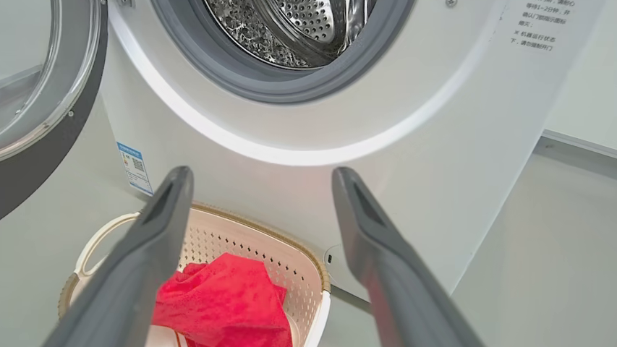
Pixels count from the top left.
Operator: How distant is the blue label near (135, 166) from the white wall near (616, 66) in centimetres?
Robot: I'd say 92.5 cm.
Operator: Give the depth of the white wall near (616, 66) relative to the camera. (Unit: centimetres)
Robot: The white wall near (616, 66) sits about 74.0 cm away.
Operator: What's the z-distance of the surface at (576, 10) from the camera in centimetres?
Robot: 25.2 cm.
